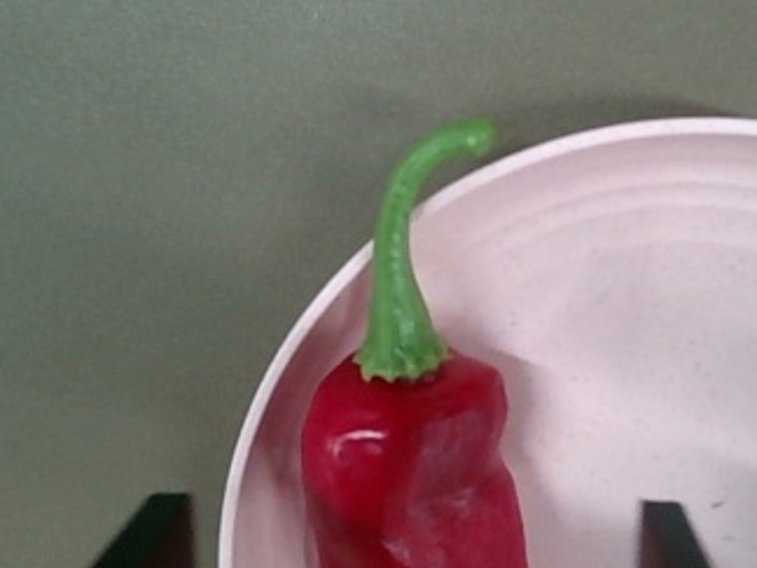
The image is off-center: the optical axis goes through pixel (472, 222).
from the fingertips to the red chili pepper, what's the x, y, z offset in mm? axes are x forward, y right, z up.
8, 0, -1
